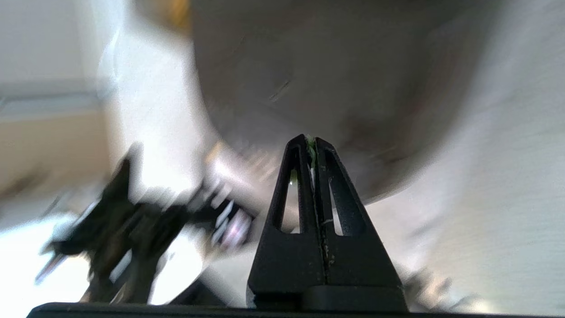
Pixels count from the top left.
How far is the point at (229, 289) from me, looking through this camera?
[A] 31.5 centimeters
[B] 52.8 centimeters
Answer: A
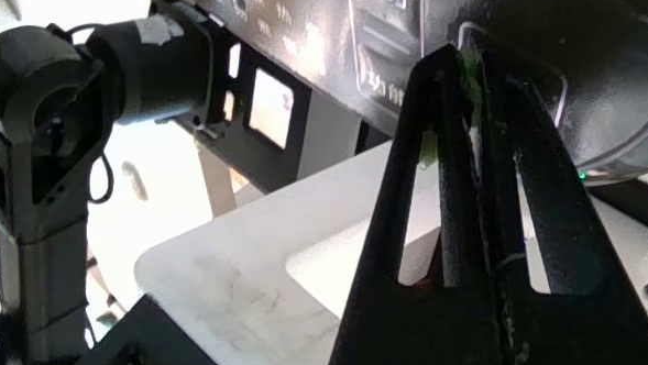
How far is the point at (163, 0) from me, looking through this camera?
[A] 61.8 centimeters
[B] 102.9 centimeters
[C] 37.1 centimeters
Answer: A
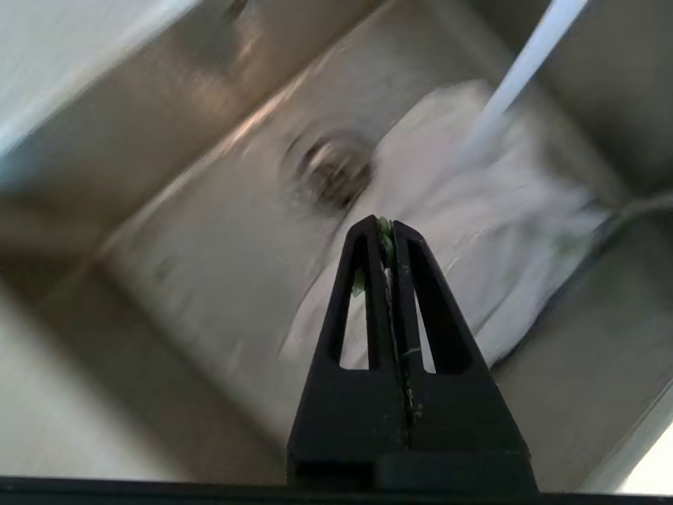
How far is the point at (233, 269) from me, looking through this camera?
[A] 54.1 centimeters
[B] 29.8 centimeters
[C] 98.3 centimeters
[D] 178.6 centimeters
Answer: A
